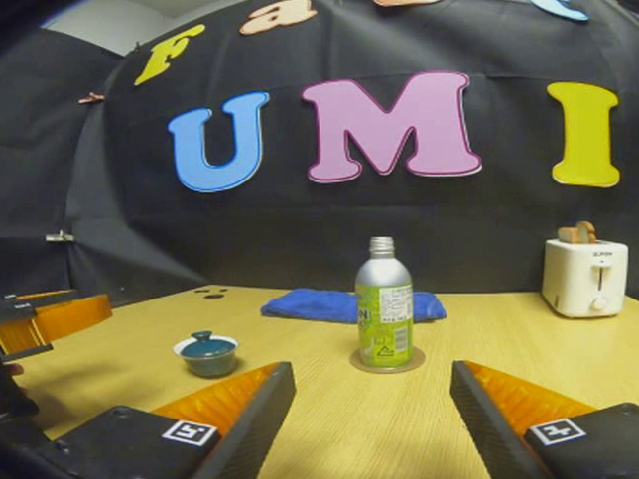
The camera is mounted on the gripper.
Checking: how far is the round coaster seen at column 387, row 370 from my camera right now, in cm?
35.7 centimeters.
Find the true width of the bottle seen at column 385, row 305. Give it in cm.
6.1 centimeters.
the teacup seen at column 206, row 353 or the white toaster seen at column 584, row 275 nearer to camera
The teacup.
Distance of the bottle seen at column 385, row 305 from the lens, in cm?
33.9 centimeters.
